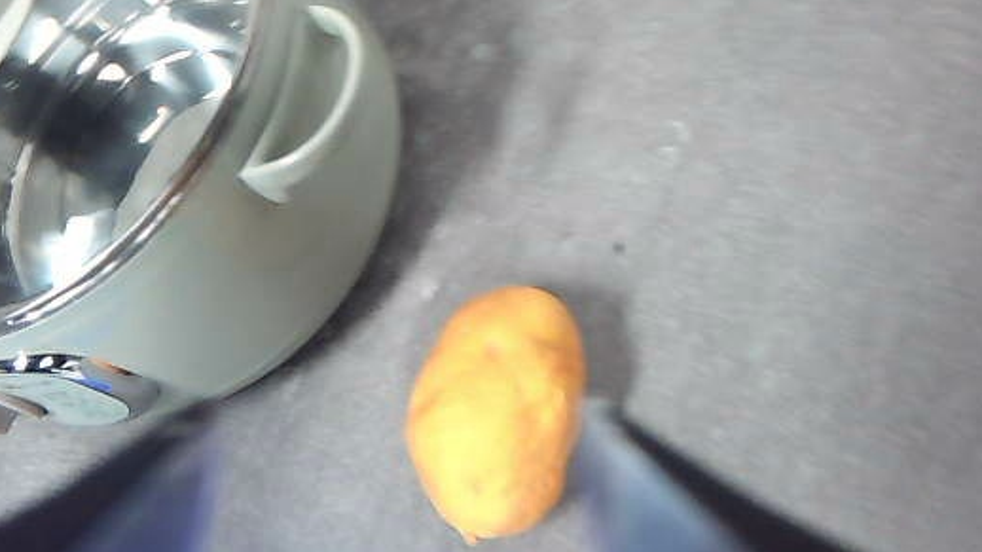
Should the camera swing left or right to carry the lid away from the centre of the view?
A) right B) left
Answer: A
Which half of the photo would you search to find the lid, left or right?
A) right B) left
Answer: B
